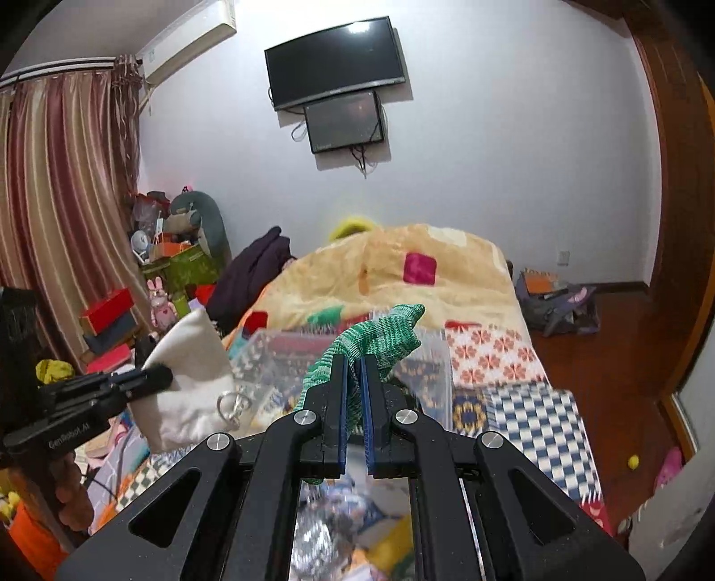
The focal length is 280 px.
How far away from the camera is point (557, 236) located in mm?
1253

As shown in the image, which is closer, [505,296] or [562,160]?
[505,296]

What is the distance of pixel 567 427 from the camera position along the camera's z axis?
0.227 metres

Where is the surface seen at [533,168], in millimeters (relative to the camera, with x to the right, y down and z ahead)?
(991, -689, 1126)

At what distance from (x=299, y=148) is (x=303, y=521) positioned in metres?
1.617

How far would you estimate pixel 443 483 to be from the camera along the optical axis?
51mm

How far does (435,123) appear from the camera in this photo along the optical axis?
1.169m

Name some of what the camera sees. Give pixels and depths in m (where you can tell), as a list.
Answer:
- slumped grey bag [558, 308]: 1.037 m
- wooden floor [617, 357]
- dark purple garment [254, 273]: 0.889 m
- bed [513, 371]: 0.394 m
- small yellow ball [632, 461]
- floppy green glove [380, 336]: 0.121 m

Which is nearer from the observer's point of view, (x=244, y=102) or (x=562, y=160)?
(x=562, y=160)

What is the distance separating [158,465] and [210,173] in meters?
1.834

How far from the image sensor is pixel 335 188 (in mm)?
1470

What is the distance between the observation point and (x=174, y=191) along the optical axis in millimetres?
1686

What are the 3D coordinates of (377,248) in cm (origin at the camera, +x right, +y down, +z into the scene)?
(7.7, -13.0, 74.5)

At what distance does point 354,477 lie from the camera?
237mm

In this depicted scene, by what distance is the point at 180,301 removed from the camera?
39.47 inches

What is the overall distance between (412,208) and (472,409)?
4.265 ft

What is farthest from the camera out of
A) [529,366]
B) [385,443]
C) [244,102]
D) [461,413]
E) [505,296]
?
[244,102]

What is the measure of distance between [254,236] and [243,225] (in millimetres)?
109
